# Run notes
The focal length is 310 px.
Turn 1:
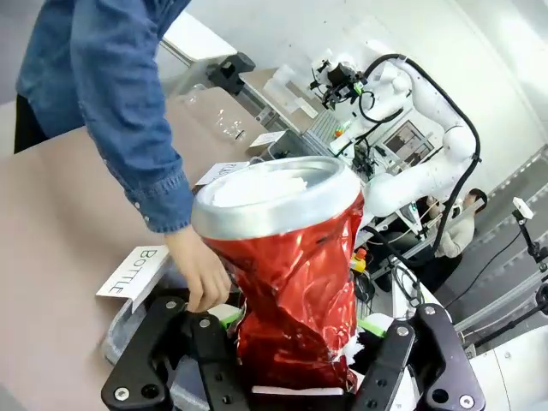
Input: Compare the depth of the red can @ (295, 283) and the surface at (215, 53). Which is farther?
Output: The farther one is the surface at (215, 53).
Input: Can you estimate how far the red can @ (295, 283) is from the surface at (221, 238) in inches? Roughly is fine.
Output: It's about 1 in.
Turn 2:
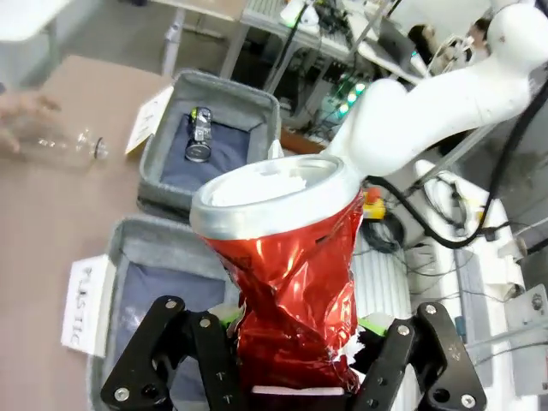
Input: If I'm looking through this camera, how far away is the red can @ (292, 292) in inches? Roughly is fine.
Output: 3 in or so.
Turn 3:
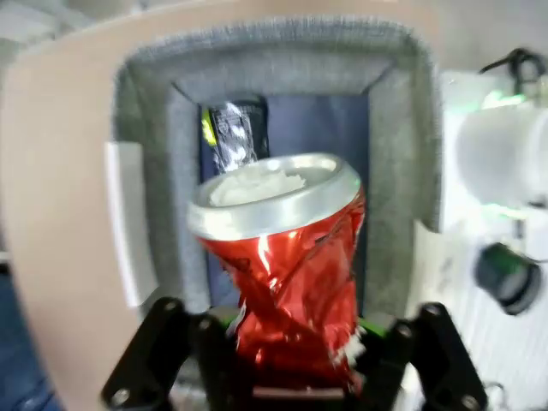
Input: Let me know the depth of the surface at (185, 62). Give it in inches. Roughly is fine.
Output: About 8 in.
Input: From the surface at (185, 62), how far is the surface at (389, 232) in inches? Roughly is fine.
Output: Close to 9 in.
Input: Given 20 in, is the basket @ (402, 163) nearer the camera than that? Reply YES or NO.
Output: YES.
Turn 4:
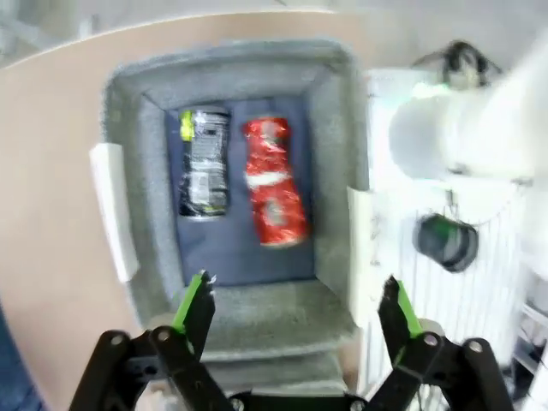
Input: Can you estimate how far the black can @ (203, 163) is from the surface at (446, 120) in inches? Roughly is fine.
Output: The distance is about 11 in.
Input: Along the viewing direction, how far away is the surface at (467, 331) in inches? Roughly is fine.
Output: Looks like 22 in.
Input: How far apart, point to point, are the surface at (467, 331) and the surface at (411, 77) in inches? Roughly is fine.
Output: I'd say 21 in.
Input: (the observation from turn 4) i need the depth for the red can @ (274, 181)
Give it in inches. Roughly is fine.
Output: It's roughly 12 in from the lens.
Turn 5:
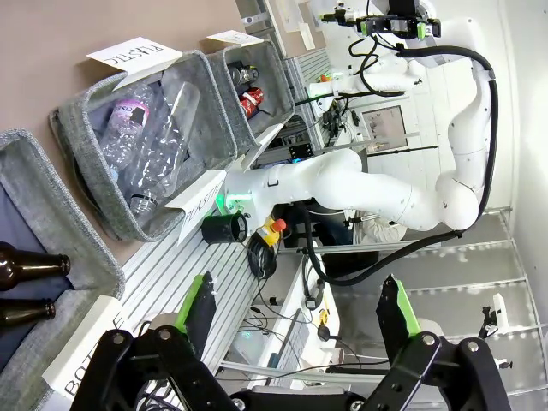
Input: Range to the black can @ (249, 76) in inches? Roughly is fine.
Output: I'd say 30 in.
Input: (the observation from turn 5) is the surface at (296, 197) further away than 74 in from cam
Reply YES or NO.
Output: NO.
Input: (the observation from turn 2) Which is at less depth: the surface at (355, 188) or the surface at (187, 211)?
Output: The nearer one is the surface at (355, 188).
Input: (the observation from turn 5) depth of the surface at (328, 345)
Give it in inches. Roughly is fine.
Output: It's roughly 51 in from the lens.
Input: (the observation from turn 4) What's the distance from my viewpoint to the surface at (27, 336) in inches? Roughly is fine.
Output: It's about 15 in away.
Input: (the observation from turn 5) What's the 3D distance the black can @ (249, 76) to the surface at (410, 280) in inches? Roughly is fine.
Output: My estimate is 119 in.
